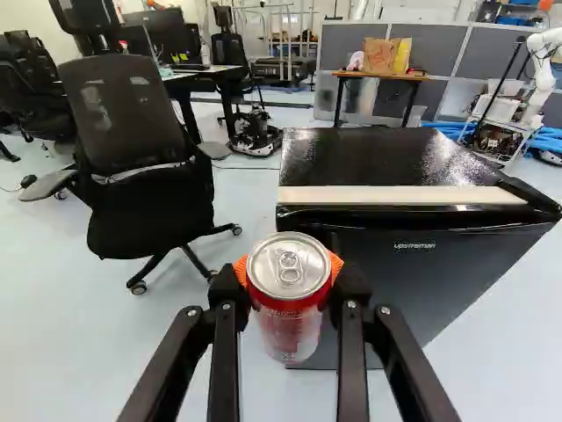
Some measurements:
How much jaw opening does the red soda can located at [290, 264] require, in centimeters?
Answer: 4.6 cm.
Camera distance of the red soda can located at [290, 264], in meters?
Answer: 0.139 m.
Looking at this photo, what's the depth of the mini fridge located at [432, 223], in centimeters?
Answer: 33.3 cm.
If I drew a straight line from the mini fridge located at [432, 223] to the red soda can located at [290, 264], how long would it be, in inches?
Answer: 11.9 in.
